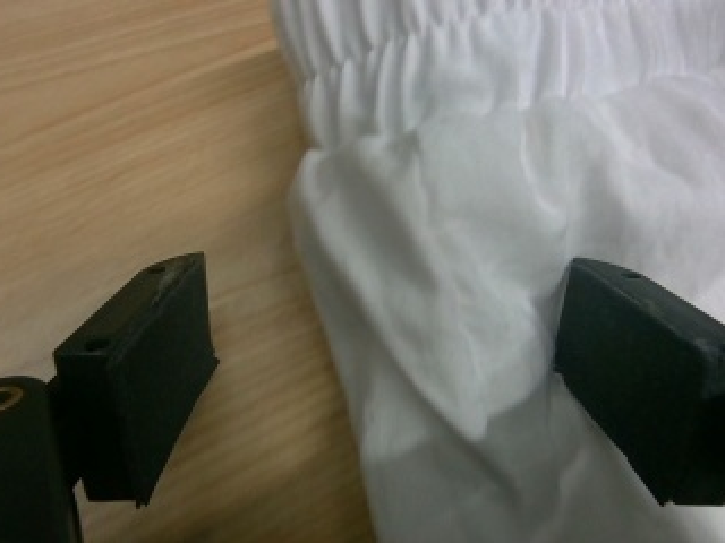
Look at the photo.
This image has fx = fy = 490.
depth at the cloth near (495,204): 101 mm.
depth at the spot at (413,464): 85 mm.
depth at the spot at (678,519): 83 mm.
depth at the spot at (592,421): 91 mm.
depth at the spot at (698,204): 107 mm.
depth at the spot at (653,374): 76 mm.
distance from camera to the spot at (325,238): 97 mm.
